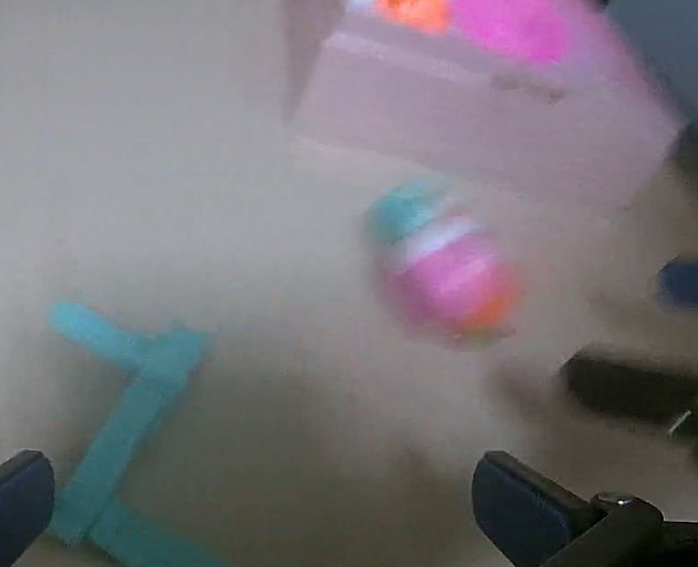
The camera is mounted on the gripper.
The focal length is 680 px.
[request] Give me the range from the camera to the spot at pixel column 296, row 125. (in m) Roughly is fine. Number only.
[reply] 0.29
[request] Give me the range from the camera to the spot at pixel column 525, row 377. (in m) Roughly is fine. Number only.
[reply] 0.25
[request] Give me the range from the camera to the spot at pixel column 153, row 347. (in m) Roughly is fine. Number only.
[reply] 0.20
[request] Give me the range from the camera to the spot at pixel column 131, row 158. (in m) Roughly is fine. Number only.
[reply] 0.25
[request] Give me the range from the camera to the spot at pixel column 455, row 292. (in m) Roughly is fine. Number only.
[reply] 0.24
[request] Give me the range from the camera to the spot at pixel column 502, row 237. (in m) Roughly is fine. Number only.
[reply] 0.30
